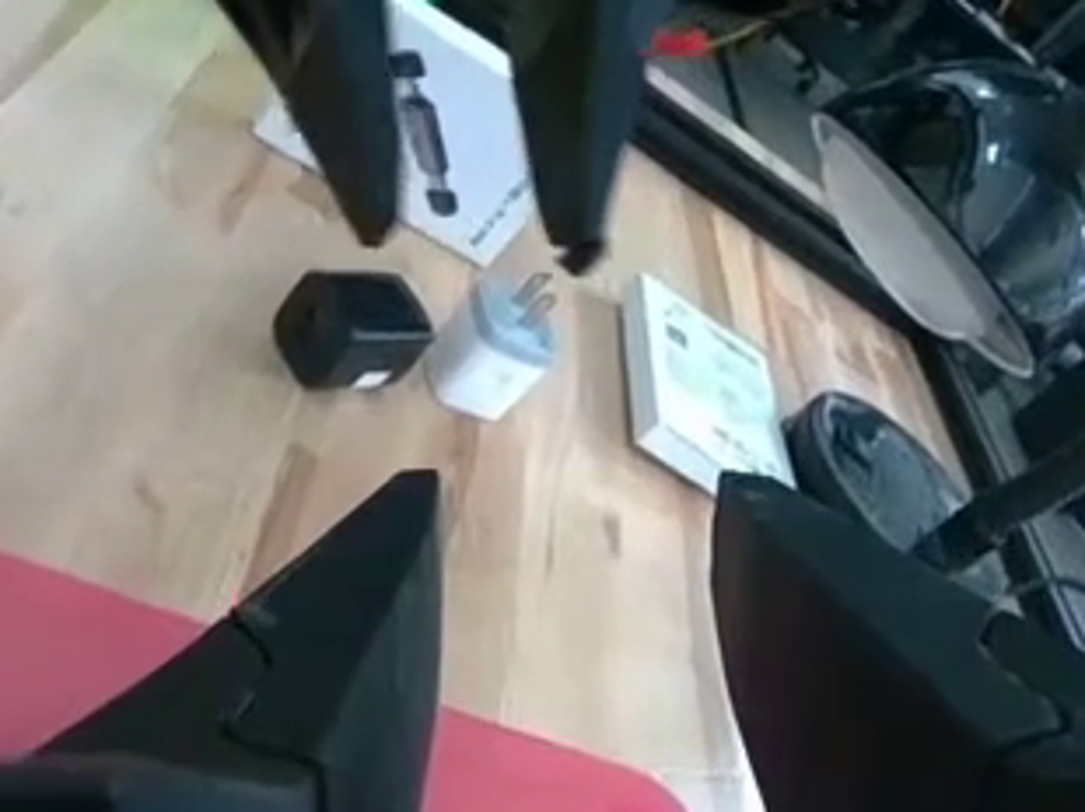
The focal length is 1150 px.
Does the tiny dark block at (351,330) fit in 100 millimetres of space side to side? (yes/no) Yes.
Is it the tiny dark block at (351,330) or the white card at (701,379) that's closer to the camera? The tiny dark block.
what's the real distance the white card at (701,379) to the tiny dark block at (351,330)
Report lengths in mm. 203 millimetres.
